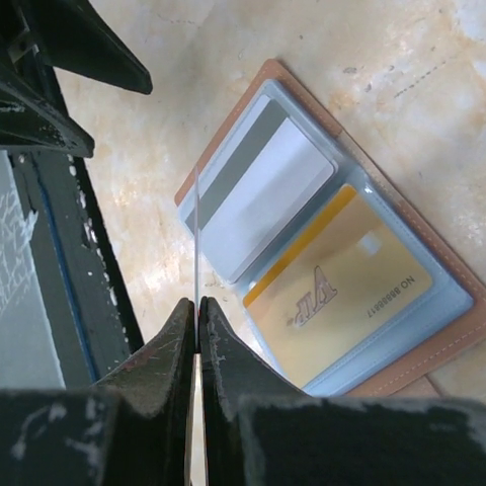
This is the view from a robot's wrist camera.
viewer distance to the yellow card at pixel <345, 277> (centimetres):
18.7
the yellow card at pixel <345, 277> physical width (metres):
0.052
